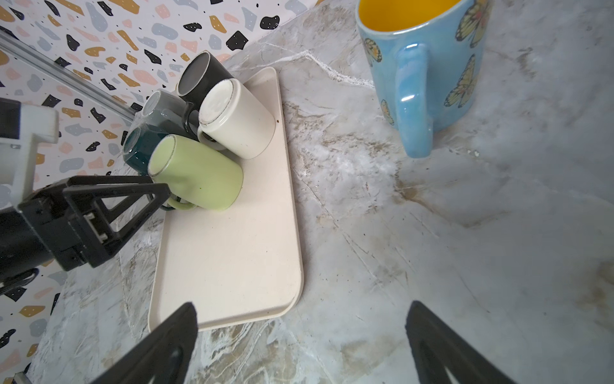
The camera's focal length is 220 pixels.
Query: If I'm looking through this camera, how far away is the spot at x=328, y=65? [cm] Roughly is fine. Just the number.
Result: 33
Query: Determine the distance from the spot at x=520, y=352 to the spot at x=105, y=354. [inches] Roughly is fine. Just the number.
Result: 22
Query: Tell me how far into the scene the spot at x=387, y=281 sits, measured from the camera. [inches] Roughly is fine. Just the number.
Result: 8
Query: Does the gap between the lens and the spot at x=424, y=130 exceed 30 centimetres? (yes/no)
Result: no
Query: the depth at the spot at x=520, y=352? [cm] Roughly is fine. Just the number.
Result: 14
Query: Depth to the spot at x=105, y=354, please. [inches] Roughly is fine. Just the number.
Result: 15
